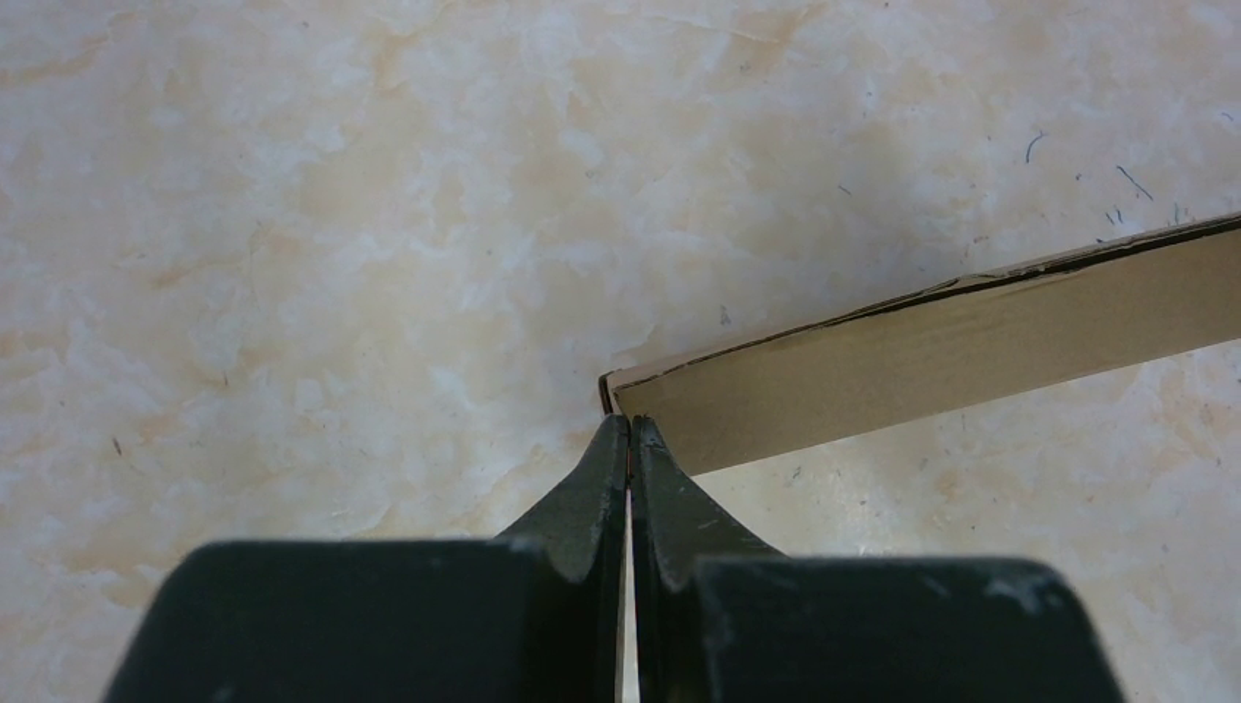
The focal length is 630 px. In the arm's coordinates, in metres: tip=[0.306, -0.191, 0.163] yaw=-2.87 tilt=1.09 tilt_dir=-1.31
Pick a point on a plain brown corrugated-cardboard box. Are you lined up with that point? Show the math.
Plain brown corrugated-cardboard box: at (1110, 306)
Spot straight below the gripper: (625, 463)
Error right in the picture ≈ 0.130 m
Error up in the picture ≈ 0.034 m
Picture right, in the arm's axes = (cos(yaw), sin(yaw)) = (cos(-2.87), sin(-2.87)) = (-0.963, -0.268)
Picture up, in the arm's axes = (-sin(yaw), cos(yaw)) = (0.268, -0.963)
Move = error right × picture right + error up × picture up = 0.130 × (-0.963, -0.268) + 0.034 × (0.268, -0.963) = (-0.116, -0.068) m
Goal = tip + move = (0.306, -0.191) + (-0.116, -0.068) = (0.190, -0.259) m
Length of the move = √((-0.116)² + (-0.068)²) = 0.134 m
Lined up (within 0.02 m)? 0.134 ≥ 0.02, so no
